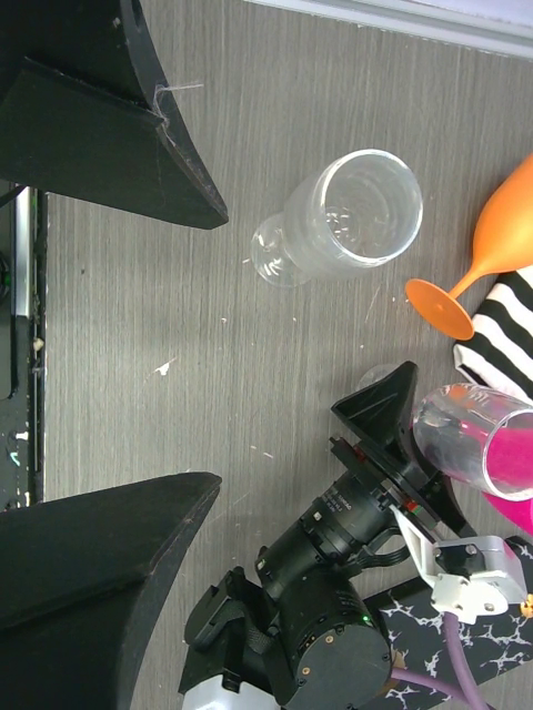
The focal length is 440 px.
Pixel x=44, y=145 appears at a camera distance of 9.1 centimeters.
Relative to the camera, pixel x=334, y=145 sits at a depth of 39.7 centimeters.
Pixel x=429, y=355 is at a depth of 43.8 centimeters.
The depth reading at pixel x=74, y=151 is 9.4 centimeters.
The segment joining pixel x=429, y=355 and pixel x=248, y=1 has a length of 36.1 centimeters.
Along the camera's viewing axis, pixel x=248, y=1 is 36.9 centimeters out.
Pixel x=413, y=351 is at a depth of 43.4 centimeters.
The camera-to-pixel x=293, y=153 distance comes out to 39.0 centimeters.
